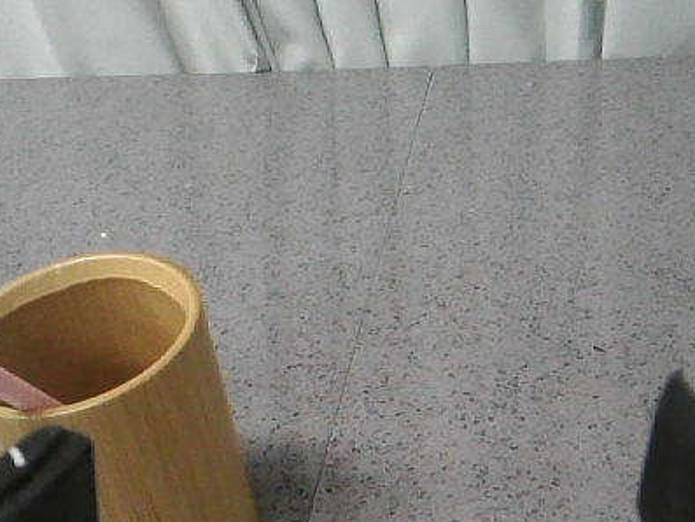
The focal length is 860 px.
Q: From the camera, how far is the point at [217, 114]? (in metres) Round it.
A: 0.71 m
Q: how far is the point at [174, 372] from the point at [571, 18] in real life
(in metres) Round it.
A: 0.54 m
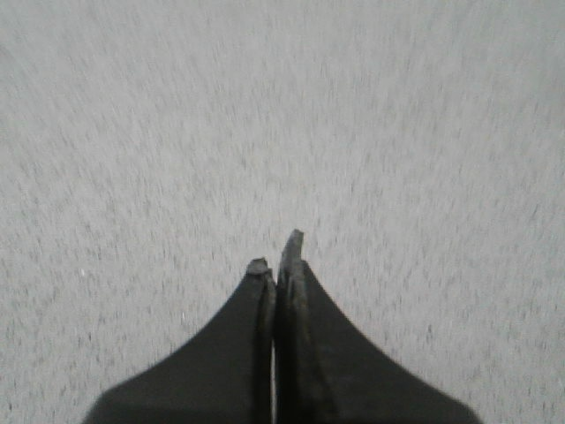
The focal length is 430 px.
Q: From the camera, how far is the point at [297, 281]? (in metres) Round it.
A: 0.10 m
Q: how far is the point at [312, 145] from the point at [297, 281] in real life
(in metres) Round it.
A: 0.30 m
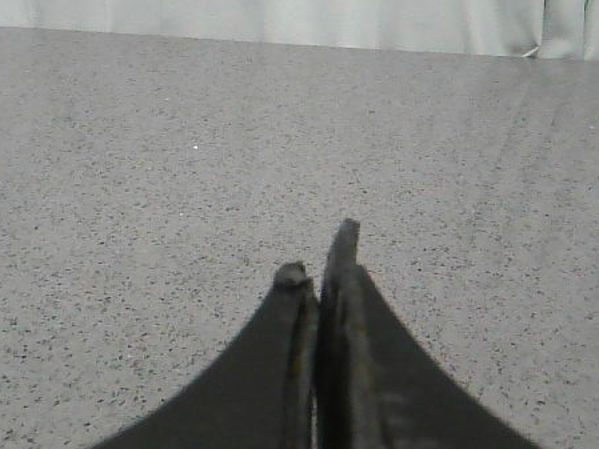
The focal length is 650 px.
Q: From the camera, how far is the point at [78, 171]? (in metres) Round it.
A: 0.52 m
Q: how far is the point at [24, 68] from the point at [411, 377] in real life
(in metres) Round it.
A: 0.69 m
